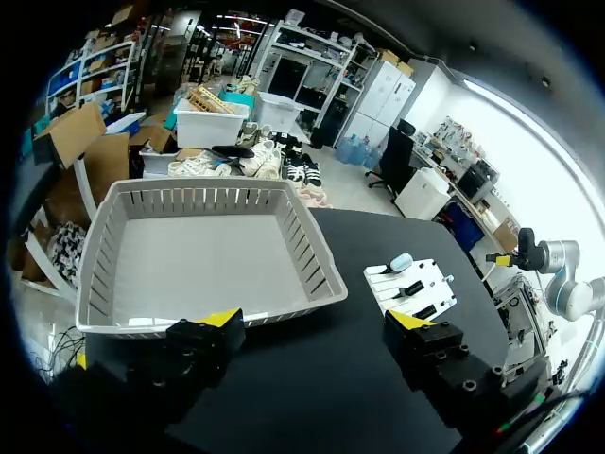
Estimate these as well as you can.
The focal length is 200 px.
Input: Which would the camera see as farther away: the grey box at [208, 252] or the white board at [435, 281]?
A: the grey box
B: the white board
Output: B
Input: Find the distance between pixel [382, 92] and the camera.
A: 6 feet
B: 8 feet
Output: B
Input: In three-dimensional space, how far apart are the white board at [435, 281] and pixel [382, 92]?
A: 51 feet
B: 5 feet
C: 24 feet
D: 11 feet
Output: D
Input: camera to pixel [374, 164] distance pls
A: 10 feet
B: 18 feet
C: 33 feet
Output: A
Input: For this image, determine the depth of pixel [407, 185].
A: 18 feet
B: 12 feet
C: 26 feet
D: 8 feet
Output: D
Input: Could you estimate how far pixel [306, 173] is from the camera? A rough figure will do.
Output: 3 feet
